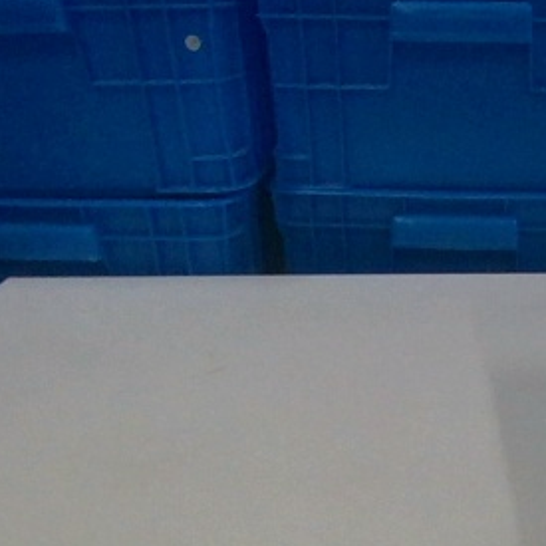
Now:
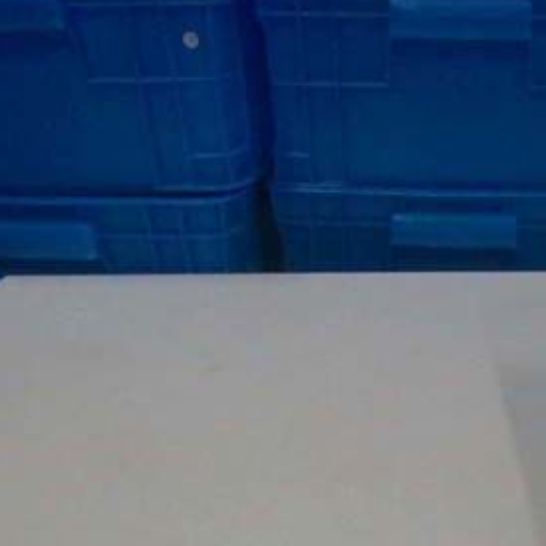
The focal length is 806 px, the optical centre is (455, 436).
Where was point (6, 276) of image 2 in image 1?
[9, 279]
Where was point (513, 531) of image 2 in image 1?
[512, 532]
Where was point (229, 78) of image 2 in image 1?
[231, 81]
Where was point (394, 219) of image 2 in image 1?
[395, 221]
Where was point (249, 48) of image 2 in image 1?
[250, 51]
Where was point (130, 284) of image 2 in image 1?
[131, 286]
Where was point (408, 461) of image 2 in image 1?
[408, 463]
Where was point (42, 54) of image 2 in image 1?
[45, 57]
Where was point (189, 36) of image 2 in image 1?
[191, 39]
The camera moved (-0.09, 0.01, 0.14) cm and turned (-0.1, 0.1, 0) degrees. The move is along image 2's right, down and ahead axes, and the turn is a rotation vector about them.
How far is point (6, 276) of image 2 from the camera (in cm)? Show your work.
In image 1: (9, 279)
Lens distortion: small
Corrected for the turn = (9, 279) rotated by (0.1, -0.1, 0) degrees = (7, 277)
Shift in x = 7 - 6 = 1 px, too small to triangulate
Depth by eye: about 61.4 cm
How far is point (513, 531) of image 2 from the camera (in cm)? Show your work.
In image 1: (512, 532)
Lens distortion: small
Corrected for the turn = (512, 532) rotated by (0.1, -0.1, 0) degrees = (511, 531)
Shift in x = 511 - 513 = -2 px, too small to triangulate
Depth by eye: about 34.6 cm
